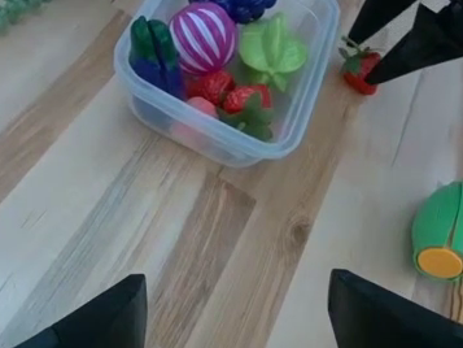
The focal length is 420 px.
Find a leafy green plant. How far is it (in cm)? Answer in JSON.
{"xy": [273, 51], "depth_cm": 28.8}
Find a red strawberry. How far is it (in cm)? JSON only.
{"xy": [237, 96], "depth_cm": 26.5}
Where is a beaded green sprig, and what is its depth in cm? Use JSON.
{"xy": [25, 0], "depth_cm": 29.0}
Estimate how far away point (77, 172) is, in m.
0.259
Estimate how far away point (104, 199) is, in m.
0.258
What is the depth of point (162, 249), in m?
0.257
